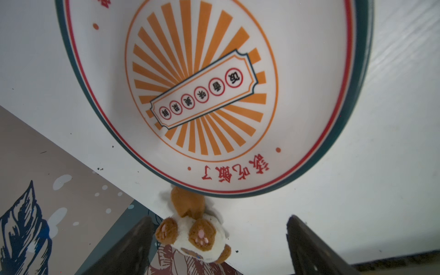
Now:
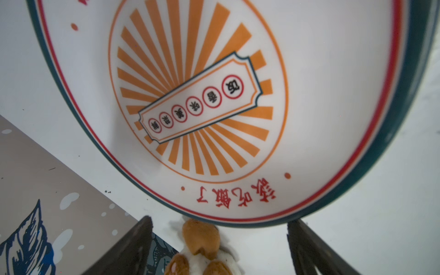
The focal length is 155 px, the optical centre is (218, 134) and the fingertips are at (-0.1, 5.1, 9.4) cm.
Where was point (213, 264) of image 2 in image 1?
[199, 221]
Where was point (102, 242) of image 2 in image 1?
[97, 218]
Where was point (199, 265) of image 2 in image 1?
[187, 225]
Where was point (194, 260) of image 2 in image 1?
[182, 221]
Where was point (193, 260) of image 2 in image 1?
[181, 221]
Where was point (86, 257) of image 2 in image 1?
[82, 231]
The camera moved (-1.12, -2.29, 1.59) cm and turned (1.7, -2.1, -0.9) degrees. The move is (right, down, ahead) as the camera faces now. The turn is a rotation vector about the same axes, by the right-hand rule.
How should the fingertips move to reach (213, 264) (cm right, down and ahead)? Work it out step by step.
Same point in image 1: (199, 221)
Lens distortion: small
Without the rotation = (199, 221) rotated by (-1.7, 2.1, 0.9) degrees = (203, 227)
Disparity in y = 227 − 264 = -37 px
Pixels from centre = 227 − 134 = 93 px
Depth = (focal length × move down − pixels from centre × move ahead) ÷ disparity = (155 × (-2.29) − 93 × 1.59) ÷ (-37) = (-354.95 − 147.87) ÷ (-37) = -502.82 ÷ (-37) = 13.6 cm
Right of the camera ≈ -0.4 cm
Down from the camera ≈ 10.7 cm
From the fingertips = (right, down, depth) − fingertips = (-0.4, 10.7, 13.6) − (-0.1, 5.1, 9.4) = (-0.3, 5.6, 4.2) cm
Is that point where the fingertips would close? no
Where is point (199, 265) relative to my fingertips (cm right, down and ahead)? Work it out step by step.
Same point in image 1: (187, 225)
Lens distortion: small
Without the rotation = (187, 225) rotated by (-1.7, 2.1, 0.9) degrees = (191, 230)
Disparity in y = 230 − 265 = -35 px
Pixels from centre = 230 − 134 = 96 px
Depth = (focal length × move down − pixels from centre × move ahead) ÷ disparity = (155 × (-2.29) − 96 × 1.59) ÷ (-35) = (-354.95 − 152.64) ÷ (-35) = -507.59 ÷ (-35) = 14.5 cm
Right of the camera ≈ -1.8 cm
Down from the camera ≈ 11.5 cm
From the fingertips = (right, down, depth) − fingertips = (-1.8, 11.5, 14.5) − (-0.1, 5.1, 9.4) = (-1.7, 6.4, 5.1) cm
Is that point where the fingertips would close? no
